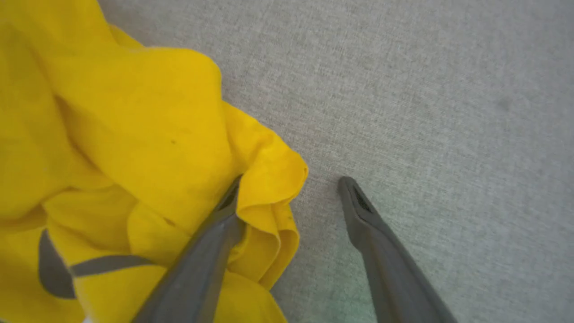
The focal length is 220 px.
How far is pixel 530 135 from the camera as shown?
0.353 ft

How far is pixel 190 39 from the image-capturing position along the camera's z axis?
0.358 ft

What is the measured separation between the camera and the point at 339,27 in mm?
113

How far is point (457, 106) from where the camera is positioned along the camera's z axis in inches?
4.28

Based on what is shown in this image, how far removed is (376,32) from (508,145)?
0.288 ft

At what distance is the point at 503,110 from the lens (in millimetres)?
109

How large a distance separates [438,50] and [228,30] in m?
0.11

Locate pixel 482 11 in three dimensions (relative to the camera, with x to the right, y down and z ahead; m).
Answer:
(0.108, -0.082, 0.116)

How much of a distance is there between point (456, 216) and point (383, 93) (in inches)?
2.68

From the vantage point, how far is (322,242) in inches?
3.97

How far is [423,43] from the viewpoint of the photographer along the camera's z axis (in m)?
0.11

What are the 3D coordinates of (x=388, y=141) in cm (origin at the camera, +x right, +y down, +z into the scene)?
(4.8, -0.9, 10.5)

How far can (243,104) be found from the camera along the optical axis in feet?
0.34

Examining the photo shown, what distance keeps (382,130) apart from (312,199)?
0.155 feet
